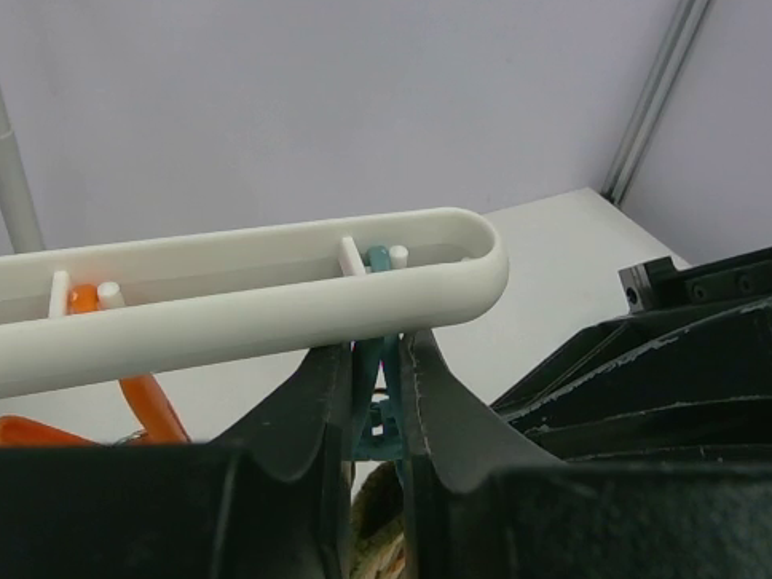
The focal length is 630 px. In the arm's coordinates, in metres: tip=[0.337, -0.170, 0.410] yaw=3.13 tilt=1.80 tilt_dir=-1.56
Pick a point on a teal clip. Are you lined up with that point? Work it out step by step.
Teal clip: at (378, 417)
Where the gripper would land if it went straight down: (377, 338)
Error right in the picture ≈ 0.001 m
Error up in the picture ≈ -0.023 m
Picture right, in the arm's axes = (cos(yaw), sin(yaw)) = (cos(3.13), sin(3.13)) = (-1.000, 0.012)
Picture up, in the arm's axes = (-sin(yaw), cos(yaw)) = (-0.012, -1.000)
Move = error right * picture right + error up * picture up = 0.001 * (-1.000, 0.012) + (-0.023) * (-0.012, -1.000) = (-0.001, 0.023) m
New position = tip + move = (0.337, -0.170) + (-0.001, 0.023) = (0.336, -0.147) m
Distance to move = sqrt((-0.001)^2 + 0.023^2) = 0.023 m
Lined up (within 0.02 m)? 0.023 >= 0.02, so no
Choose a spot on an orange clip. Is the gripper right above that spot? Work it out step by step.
Orange clip: at (142, 409)
Where the gripper would land if it went straight down: (377, 338)
Error right in the picture ≈ -0.051 m
Error up in the picture ≈ -0.019 m
Picture right, in the arm's axes = (cos(yaw), sin(yaw)) = (cos(3.13), sin(3.13)) = (-1.000, 0.012)
Picture up, in the arm's axes = (-sin(yaw), cos(yaw)) = (-0.012, -1.000)
Move = error right * picture right + error up * picture up = -0.051 * (-1.000, 0.012) + (-0.019) * (-0.012, -1.000) = (0.051, 0.018) m
New position = tip + move = (0.337, -0.170) + (0.051, 0.018) = (0.388, -0.152) m
Distance to move = sqrt(0.051^2 + 0.018^2) = 0.054 m
Lined up (within 0.02 m)? 0.054 >= 0.02, so no
